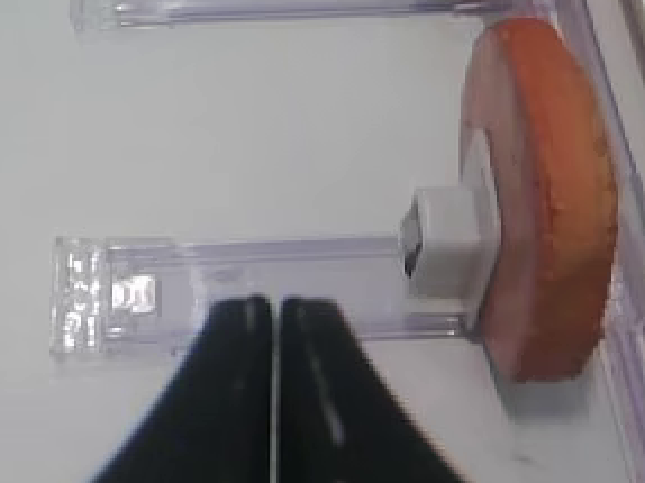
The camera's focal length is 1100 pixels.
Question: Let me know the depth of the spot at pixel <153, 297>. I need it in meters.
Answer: The depth is 0.352 m.

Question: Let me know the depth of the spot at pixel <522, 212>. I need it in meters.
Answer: The depth is 0.280 m.

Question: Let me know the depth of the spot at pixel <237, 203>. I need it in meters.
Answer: The depth is 0.368 m.

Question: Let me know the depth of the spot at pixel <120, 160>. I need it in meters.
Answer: The depth is 0.376 m.

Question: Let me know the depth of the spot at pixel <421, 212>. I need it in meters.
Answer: The depth is 0.303 m.

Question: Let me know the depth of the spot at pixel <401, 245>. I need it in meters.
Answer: The depth is 0.339 m.

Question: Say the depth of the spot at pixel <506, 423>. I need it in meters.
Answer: The spot at pixel <506, 423> sits about 0.333 m away.

